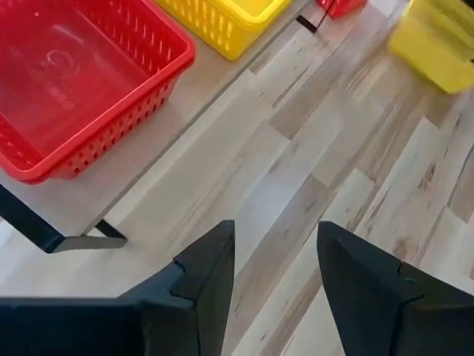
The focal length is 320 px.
Is the red basket at (58, 69) more or less of a hazard to an arm working on the right side of the view than to one on the left? Answer in JSON.
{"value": "less"}
If the red basket at (58, 69) were pushed sideways toward the image's middle, would it go left or right? Answer in JSON.
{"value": "right"}
